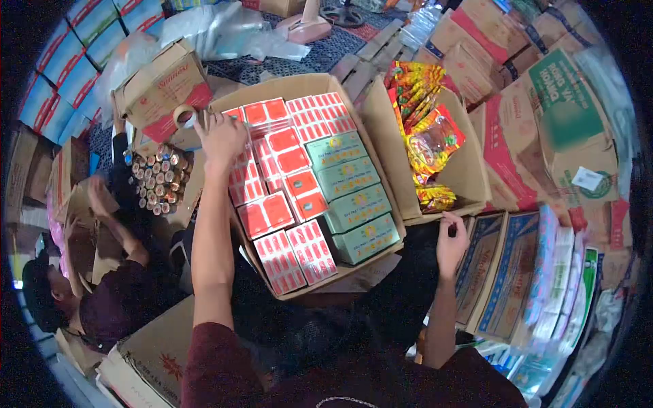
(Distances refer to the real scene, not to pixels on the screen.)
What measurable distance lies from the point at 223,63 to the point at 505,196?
157.2cm

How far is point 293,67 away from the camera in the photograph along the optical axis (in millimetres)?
1012

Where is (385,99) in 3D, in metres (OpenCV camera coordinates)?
(0.155, -0.277, 0.484)

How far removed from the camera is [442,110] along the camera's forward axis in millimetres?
527

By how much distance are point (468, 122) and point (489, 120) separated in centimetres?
16.4

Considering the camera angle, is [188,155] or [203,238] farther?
[188,155]

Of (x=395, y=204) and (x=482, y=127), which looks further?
(x=482, y=127)

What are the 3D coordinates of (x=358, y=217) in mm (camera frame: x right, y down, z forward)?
(71, 28, 469)

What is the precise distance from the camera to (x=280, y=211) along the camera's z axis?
448 mm

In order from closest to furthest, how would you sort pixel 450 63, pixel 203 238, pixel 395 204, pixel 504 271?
pixel 203 238 < pixel 395 204 < pixel 504 271 < pixel 450 63

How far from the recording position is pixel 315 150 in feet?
1.582

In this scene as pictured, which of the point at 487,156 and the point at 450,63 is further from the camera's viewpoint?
the point at 450,63

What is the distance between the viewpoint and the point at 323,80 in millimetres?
510

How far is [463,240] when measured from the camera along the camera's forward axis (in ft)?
1.301

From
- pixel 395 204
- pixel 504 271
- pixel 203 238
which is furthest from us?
pixel 504 271

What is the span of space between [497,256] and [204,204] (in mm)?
956

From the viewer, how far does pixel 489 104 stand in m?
0.587

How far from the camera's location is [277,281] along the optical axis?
41.7 cm

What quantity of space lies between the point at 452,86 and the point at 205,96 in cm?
107.1

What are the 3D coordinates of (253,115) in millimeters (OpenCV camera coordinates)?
(-186, -226, 471)

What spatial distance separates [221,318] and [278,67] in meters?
1.224

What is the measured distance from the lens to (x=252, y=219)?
1.430 feet

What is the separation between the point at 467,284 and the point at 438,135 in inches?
23.32
